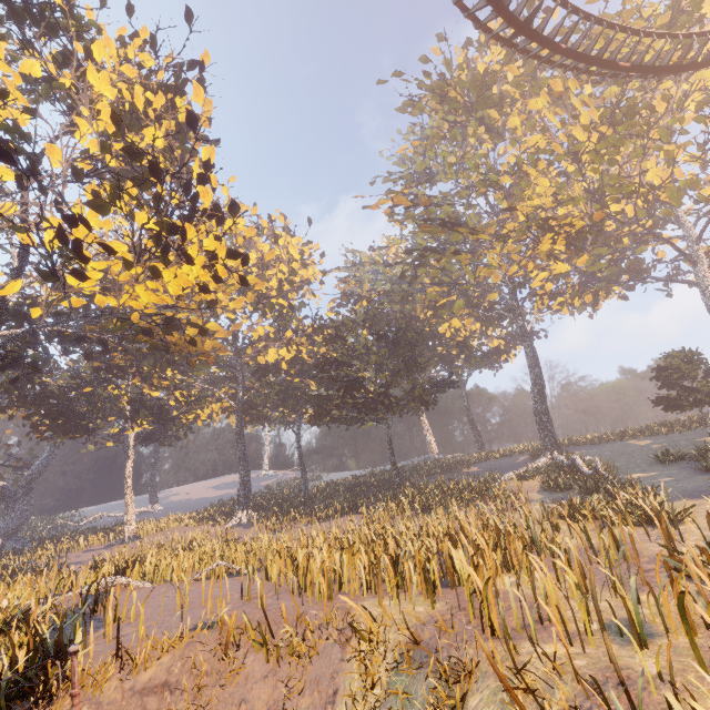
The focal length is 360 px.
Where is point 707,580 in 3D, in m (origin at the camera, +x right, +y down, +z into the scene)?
(5.09, 3.26, 5.13)

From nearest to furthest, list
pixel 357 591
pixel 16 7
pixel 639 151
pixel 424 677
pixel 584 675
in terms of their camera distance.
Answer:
pixel 584 675, pixel 424 677, pixel 357 591, pixel 16 7, pixel 639 151

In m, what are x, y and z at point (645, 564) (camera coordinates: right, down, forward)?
(7.31, 5.27, 8.95)

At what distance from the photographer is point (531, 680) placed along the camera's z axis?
4914 mm

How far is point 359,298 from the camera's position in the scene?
50.0m

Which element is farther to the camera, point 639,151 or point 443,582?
point 639,151

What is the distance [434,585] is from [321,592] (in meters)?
2.93

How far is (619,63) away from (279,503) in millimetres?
43363

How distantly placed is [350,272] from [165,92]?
41122 millimetres

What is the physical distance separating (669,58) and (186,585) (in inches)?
1263

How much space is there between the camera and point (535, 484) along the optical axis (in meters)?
25.3

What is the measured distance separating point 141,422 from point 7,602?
26662 millimetres

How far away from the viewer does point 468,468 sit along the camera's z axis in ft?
129

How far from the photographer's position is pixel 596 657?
5180 millimetres

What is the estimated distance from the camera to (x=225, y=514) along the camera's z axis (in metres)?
39.0

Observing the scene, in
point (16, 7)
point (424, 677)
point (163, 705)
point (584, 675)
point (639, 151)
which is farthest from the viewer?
point (639, 151)

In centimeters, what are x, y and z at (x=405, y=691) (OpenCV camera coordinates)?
(85, 567, 598)

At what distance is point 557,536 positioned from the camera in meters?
9.92

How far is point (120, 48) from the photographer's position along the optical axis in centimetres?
2202

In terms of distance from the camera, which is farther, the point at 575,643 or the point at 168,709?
the point at 168,709

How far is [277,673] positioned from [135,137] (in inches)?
1098

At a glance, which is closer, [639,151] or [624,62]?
[624,62]

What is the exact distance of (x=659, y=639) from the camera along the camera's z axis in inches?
213
